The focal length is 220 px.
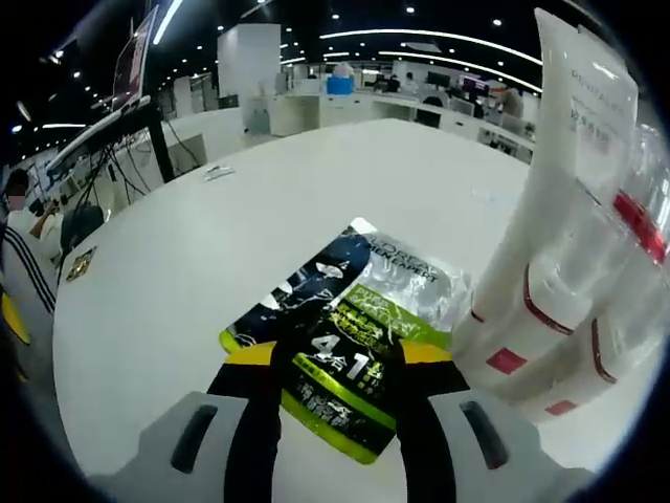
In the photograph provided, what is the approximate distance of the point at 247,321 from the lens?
0.138 m

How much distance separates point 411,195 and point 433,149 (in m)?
0.299

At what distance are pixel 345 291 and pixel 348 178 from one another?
0.657 ft

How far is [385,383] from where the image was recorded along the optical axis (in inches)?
4.19

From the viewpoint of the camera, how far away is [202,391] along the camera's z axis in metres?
0.097

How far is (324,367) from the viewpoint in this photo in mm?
116

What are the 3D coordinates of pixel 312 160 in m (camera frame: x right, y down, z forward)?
(-0.044, -0.151, 0.366)

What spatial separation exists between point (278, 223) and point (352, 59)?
6.205 meters

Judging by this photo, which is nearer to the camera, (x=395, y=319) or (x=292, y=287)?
(x=395, y=319)

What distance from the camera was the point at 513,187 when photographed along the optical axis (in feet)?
1.153

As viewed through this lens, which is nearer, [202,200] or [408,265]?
[408,265]

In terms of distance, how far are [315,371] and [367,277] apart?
83 mm

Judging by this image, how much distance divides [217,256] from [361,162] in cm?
27.9

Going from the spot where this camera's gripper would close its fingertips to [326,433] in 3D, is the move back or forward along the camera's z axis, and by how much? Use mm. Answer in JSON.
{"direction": "back", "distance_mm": 41}

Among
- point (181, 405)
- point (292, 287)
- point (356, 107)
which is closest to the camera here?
point (181, 405)

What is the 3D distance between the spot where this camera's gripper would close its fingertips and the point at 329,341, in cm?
1.7

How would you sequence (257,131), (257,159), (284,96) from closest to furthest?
(257,159)
(284,96)
(257,131)

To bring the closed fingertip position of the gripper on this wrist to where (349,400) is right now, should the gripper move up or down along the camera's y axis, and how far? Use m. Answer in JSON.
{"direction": "down", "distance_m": 0.029}

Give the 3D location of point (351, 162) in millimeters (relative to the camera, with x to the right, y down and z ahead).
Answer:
(24, -145, 360)

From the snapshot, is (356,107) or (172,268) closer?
(172,268)

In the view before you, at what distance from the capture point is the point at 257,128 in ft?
11.803

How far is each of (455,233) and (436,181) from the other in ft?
0.451

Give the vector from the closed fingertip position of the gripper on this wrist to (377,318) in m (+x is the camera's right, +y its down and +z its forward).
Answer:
(0.015, -0.008, 0.014)

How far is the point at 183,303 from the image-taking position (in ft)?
0.477

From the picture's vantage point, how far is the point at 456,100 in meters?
2.797

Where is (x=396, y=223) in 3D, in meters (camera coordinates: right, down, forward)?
(0.062, -0.025, 0.228)

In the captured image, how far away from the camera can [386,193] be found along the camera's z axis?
0.279 m
